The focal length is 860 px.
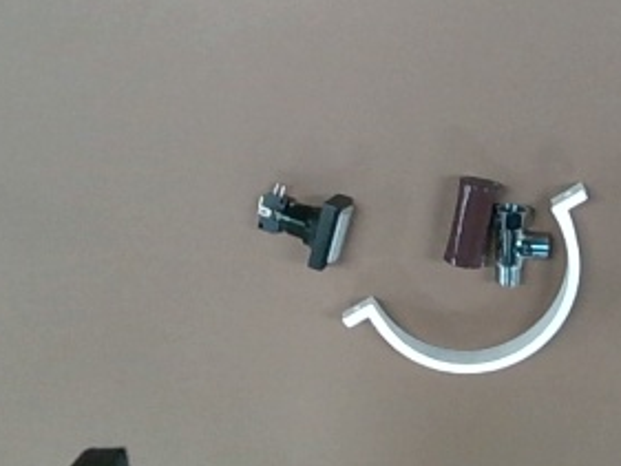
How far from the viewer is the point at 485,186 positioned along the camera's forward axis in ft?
1.936

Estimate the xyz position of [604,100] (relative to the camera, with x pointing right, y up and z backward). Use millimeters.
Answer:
(206, 93, -575)

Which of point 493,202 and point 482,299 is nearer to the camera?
point 493,202

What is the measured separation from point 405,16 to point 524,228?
6.79 inches

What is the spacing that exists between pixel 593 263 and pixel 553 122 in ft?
0.359

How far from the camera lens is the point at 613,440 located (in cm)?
64.4

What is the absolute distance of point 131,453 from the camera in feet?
2.366

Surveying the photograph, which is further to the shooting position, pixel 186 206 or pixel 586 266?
pixel 186 206

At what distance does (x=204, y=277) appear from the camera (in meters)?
0.667

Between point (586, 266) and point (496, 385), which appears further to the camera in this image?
point (496, 385)

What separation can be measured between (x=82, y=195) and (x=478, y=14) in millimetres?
321

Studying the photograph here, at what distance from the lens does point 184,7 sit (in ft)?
2.012

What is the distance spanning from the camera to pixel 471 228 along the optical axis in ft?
1.942

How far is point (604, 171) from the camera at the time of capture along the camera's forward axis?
588mm

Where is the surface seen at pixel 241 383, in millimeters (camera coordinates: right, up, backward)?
(-51, -115, -686)

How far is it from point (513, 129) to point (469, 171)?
0.044 meters

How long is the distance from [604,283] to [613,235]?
3.8cm

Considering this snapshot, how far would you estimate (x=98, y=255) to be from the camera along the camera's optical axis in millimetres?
678

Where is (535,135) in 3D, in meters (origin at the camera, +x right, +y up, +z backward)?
(0.160, 0.069, -0.590)

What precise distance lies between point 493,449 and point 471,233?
0.607 feet

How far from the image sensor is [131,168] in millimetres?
654
